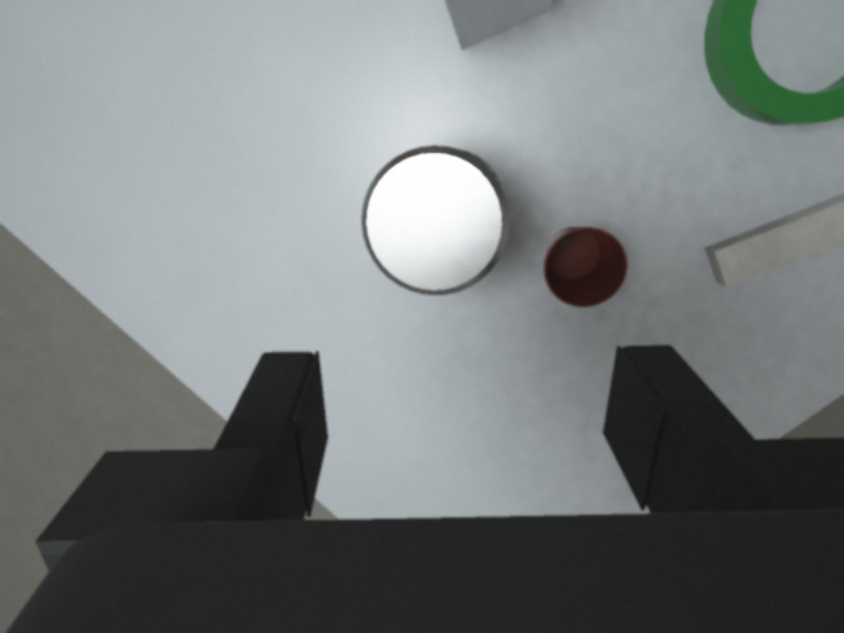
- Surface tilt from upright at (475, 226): 90 deg
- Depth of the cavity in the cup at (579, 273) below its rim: 5 cm
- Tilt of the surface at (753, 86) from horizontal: 0 deg
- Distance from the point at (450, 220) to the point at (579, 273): 14 cm
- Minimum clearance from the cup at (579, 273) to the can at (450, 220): 3 cm
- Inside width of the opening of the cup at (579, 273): 5 cm
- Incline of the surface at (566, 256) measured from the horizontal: 0 deg
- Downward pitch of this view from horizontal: 72 deg
